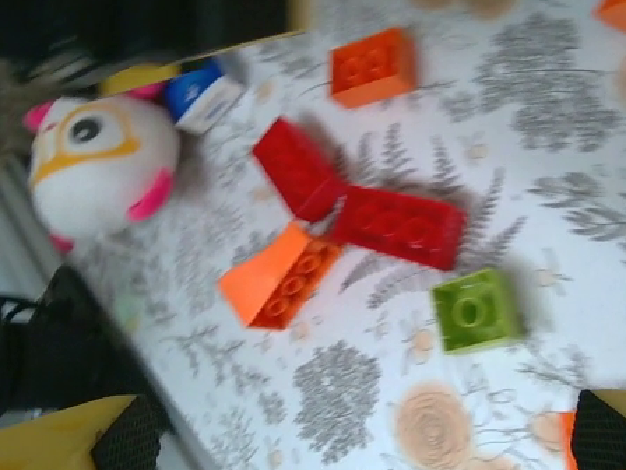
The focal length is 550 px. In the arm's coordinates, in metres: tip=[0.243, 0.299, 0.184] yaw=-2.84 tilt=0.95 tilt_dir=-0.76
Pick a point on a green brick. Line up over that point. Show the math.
Green brick: at (474, 309)
Going straight down, the gripper lands at: (591, 409)
Gap right in the picture ≈ -0.040 m
Gap up in the picture ≈ 0.044 m
Picture right, in the arm's axes = (cos(yaw), sin(yaw)) = (cos(-2.84), sin(-2.84)) = (-0.955, -0.297)
Picture up, in the arm's axes = (-sin(yaw), cos(yaw)) = (0.297, -0.955)
Move = gap right × picture right + gap up × picture up = -0.040 × (-0.955, -0.297) + 0.044 × (0.297, -0.955) = (0.051, -0.030) m
Goal = tip + move = (0.243, 0.299) + (0.051, -0.030) = (0.294, 0.269) m
Distance to move = √(0.051² + (-0.030)²) = 0.059 m
Lined up before moving (within 0.02 m)? 0.059 ≥ 0.02, so no
